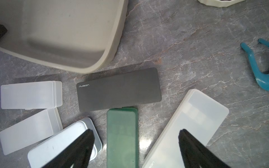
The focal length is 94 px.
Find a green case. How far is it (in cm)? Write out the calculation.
Location: (122, 138)
Edges: (106, 137), (138, 137)
Size in pixels = 138 - 106 = 32 px
True size ≈ 7.0 cm
Distance = focal length × true size / size in pixels = 94 × 7.0 / 32 = 20.6 cm
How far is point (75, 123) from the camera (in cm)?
21.6
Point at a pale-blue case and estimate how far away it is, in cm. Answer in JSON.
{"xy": [62, 142], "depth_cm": 22.2}
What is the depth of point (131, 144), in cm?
19.6
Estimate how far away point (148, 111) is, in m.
0.219
